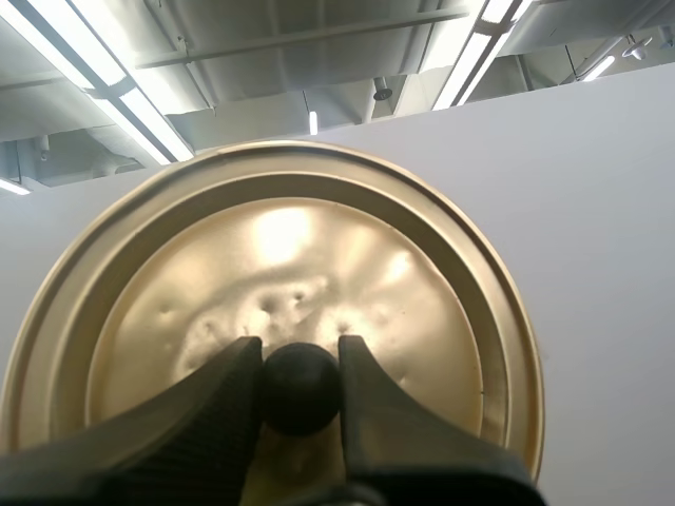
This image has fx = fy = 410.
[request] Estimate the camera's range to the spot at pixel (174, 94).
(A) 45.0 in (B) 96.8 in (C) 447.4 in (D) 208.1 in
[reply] (B)
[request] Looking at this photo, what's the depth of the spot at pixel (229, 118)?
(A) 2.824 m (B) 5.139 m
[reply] (A)
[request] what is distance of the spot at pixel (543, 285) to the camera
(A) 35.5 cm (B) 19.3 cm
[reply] (A)
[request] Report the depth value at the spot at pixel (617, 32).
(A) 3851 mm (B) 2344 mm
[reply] (B)
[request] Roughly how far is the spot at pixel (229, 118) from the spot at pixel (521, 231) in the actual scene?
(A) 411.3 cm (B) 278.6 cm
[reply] (B)
